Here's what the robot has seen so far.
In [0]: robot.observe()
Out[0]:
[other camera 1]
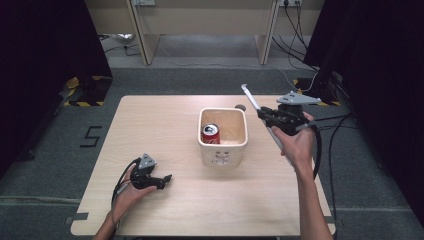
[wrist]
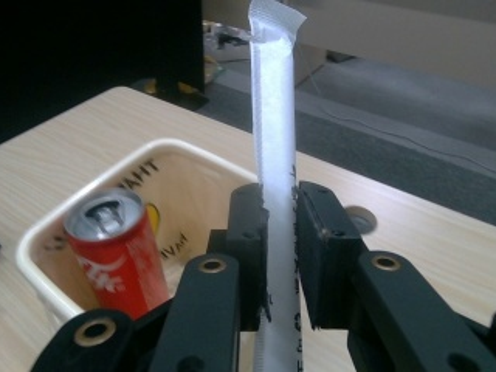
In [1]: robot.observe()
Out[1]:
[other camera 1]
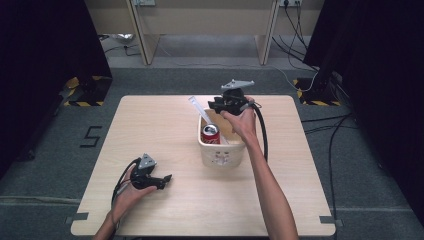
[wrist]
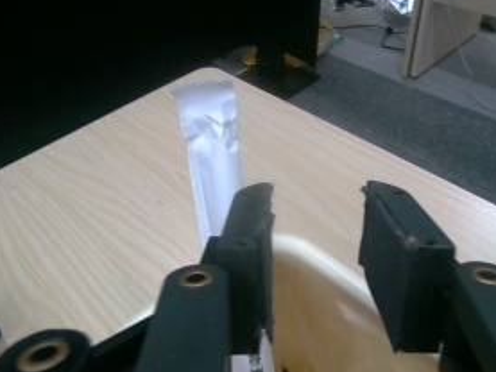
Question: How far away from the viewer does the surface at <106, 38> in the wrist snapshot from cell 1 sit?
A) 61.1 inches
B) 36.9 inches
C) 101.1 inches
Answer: B

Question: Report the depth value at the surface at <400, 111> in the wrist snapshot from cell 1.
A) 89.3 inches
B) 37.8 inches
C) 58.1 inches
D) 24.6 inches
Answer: C

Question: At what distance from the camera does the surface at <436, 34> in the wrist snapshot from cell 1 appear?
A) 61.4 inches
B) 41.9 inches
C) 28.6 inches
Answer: A

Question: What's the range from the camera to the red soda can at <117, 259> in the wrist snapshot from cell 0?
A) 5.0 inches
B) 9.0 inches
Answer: B

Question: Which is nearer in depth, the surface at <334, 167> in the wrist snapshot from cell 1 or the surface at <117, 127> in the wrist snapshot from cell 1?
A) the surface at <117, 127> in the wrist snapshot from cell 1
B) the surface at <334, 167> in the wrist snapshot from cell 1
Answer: B

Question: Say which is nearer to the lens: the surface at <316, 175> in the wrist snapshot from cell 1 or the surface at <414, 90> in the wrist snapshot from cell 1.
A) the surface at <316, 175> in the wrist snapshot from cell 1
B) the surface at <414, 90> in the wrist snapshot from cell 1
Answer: A

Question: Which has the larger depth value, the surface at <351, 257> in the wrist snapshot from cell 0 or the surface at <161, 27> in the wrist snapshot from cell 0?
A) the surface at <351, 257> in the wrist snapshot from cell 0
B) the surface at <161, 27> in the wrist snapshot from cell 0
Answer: B

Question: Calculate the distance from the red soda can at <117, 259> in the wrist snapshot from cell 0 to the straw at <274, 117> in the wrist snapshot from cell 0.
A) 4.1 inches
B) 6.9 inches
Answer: B

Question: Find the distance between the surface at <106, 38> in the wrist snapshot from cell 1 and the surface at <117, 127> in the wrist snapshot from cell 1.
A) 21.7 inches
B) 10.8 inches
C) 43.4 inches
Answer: A

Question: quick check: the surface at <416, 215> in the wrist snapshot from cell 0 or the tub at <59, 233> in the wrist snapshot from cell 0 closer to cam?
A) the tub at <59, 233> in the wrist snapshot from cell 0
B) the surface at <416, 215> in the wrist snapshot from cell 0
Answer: A

